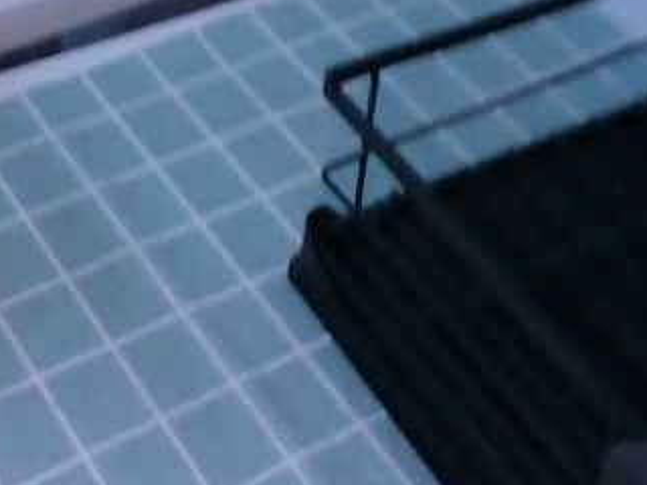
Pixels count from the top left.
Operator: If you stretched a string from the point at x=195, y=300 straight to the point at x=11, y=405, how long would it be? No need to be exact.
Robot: 10 centimeters
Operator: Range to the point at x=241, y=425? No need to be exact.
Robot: 54 centimeters
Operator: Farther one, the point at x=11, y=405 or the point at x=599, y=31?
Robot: the point at x=599, y=31
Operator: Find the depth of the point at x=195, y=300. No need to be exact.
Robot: 58 centimeters
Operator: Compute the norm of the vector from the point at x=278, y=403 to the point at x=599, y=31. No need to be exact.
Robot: 35 centimeters
